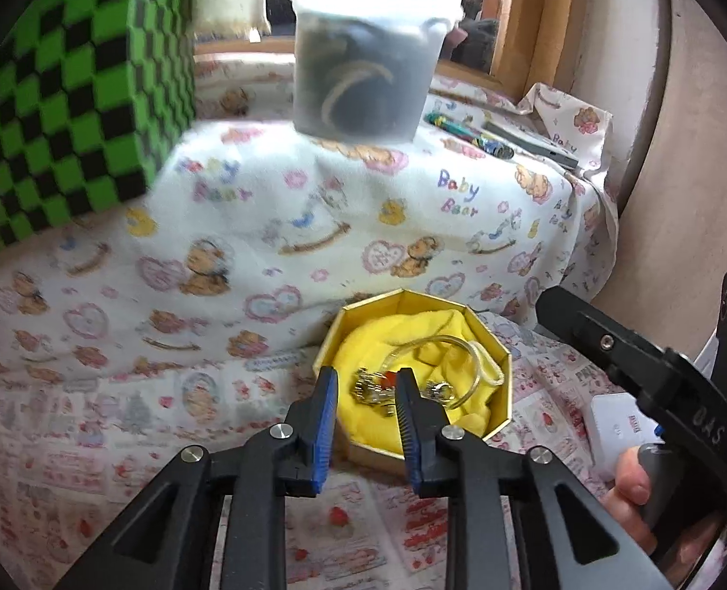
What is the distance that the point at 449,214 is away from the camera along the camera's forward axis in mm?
166

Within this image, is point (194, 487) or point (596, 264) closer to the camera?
point (194, 487)

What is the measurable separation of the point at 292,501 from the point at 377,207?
17.0 centimetres

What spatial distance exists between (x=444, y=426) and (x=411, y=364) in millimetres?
128

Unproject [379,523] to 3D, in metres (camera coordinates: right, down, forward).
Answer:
(0.009, 0.129, 0.131)

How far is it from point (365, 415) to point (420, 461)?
0.304ft

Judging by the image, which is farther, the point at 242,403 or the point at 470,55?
the point at 470,55

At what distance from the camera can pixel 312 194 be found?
13.6 centimetres

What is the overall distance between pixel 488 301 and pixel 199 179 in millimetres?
253

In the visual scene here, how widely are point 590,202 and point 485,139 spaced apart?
0.412ft

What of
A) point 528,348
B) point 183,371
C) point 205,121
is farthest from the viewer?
point 528,348

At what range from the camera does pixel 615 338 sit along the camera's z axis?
0.075m

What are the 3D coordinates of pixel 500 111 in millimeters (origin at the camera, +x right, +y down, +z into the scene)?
(143, -193, 243)

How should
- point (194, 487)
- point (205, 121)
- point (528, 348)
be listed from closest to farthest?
point (194, 487) < point (205, 121) < point (528, 348)

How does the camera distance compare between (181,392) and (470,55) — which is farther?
(470,55)

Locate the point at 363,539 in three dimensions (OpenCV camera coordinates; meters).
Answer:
(0.000, 0.135, 0.123)

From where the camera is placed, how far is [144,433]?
14.0 centimetres

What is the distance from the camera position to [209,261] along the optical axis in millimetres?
137

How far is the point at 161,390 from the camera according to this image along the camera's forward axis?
165mm

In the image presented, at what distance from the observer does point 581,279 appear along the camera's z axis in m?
0.296

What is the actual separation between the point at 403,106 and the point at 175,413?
0.762 feet

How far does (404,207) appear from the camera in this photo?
0.154 m

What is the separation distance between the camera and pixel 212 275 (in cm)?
14.4
